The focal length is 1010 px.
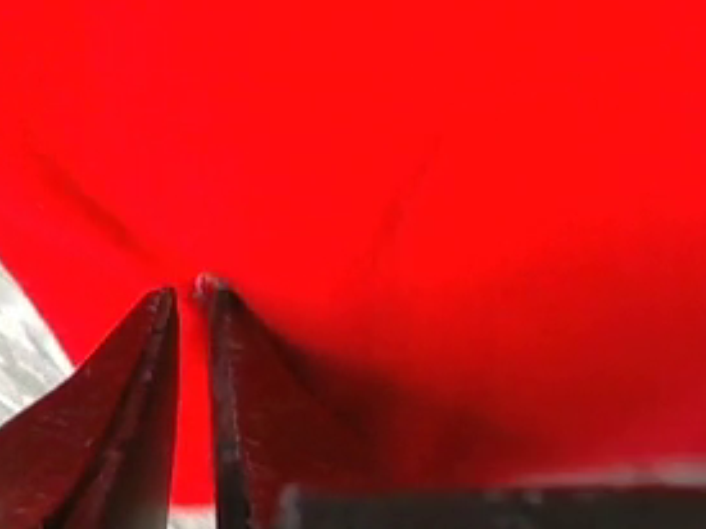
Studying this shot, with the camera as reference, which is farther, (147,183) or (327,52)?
(147,183)

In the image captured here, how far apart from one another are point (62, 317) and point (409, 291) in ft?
0.23

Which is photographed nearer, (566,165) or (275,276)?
(566,165)

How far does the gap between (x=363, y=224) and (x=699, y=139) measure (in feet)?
0.14

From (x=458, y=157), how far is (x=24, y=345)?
12.5 cm

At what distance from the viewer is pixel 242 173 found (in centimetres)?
13.9

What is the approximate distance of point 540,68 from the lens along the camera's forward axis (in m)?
0.11

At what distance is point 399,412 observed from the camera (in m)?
0.14

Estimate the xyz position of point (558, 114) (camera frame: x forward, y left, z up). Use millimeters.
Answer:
(113, -22, 17)

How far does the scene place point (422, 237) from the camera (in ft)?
0.42

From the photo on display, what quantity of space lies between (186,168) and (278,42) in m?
0.03

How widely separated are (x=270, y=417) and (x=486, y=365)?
38 mm

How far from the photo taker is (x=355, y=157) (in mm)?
129

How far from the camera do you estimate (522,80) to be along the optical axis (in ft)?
0.37

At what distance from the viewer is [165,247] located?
0.495 ft

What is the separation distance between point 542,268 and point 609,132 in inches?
0.71

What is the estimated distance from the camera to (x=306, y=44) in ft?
0.42

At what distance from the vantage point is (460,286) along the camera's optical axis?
0.13 metres

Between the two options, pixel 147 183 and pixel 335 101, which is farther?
pixel 147 183

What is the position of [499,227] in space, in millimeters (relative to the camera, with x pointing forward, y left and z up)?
(121, -17, 5)

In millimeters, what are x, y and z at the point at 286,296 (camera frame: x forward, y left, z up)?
(142, 10, -4)
